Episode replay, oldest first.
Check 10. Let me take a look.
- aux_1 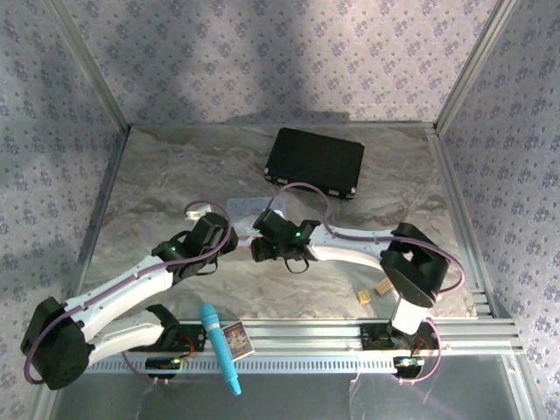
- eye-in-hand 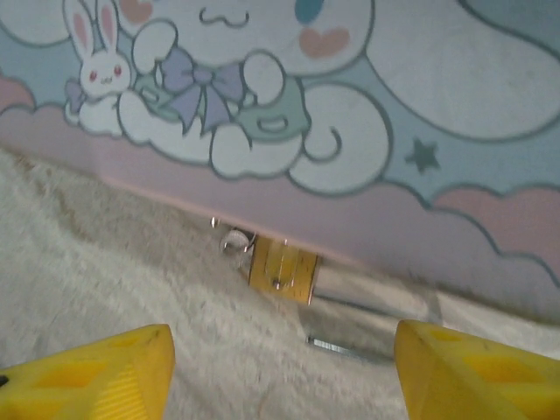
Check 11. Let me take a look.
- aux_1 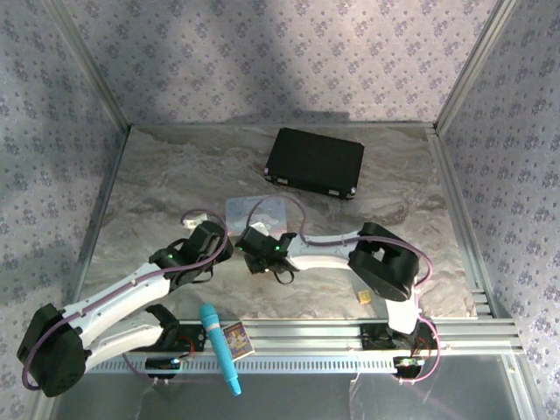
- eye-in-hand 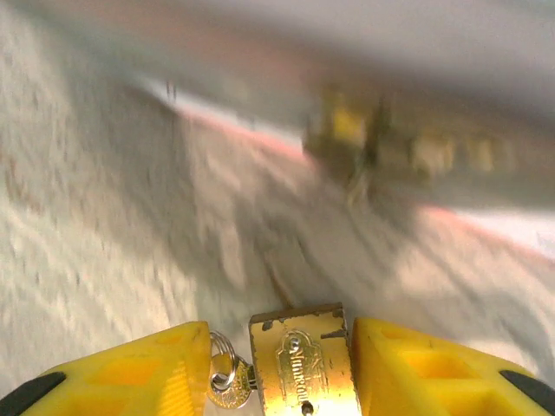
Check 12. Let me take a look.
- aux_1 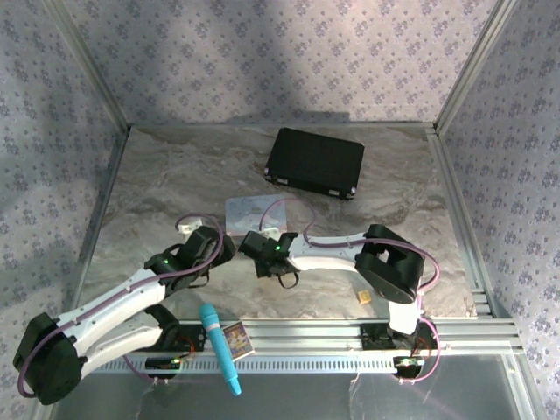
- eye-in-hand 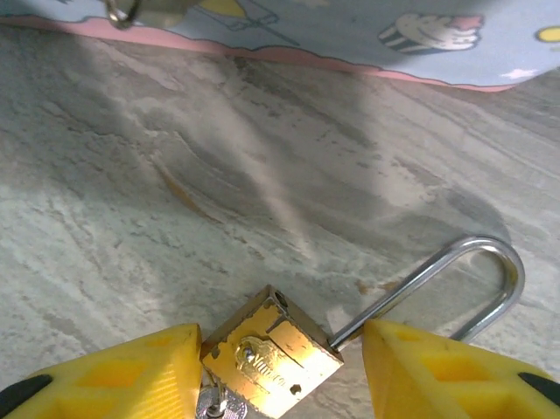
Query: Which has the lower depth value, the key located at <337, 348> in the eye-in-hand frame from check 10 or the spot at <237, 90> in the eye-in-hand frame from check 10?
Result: the spot at <237, 90> in the eye-in-hand frame from check 10
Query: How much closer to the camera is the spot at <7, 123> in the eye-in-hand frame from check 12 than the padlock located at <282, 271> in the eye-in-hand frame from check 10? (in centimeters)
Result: 3.4 cm
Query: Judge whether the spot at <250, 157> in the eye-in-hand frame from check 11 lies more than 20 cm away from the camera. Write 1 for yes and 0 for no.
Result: 0
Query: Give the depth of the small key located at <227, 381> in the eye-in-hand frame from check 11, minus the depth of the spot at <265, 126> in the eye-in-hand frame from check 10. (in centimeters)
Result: 3.3 cm
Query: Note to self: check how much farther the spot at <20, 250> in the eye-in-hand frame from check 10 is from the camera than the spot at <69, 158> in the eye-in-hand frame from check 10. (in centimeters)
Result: about 10.1 cm
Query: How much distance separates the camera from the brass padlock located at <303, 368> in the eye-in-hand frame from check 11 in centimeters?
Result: about 8.7 cm
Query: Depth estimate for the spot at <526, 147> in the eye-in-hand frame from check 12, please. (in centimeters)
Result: about 8.9 cm
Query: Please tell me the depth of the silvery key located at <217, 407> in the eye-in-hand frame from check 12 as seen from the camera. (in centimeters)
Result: about 10.2 cm
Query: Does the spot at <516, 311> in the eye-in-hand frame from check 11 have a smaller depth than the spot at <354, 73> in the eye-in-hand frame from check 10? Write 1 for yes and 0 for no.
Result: 0
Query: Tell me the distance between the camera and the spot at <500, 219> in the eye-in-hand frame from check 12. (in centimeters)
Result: about 9.2 cm
